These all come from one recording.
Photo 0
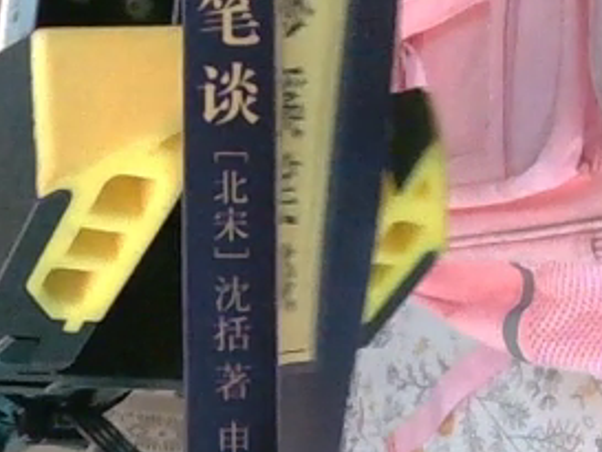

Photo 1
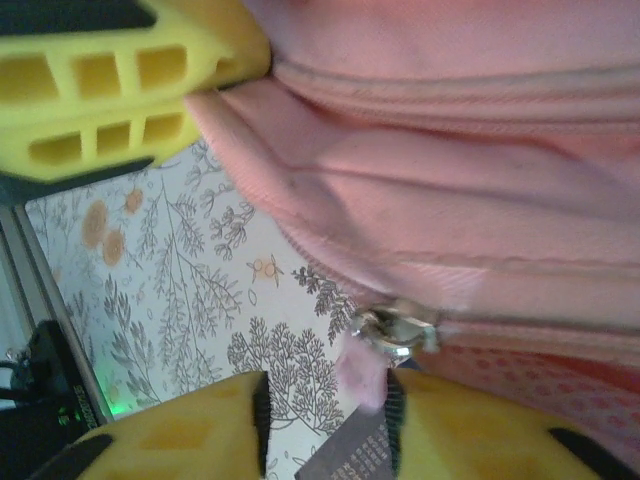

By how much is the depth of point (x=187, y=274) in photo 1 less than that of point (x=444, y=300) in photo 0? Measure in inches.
8.5 inches
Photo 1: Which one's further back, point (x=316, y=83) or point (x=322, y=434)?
point (x=322, y=434)
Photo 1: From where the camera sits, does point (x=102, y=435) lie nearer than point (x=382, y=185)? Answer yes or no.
yes
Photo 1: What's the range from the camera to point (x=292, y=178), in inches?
3.3 inches
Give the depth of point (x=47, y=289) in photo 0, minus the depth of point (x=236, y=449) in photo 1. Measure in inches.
3.5 inches
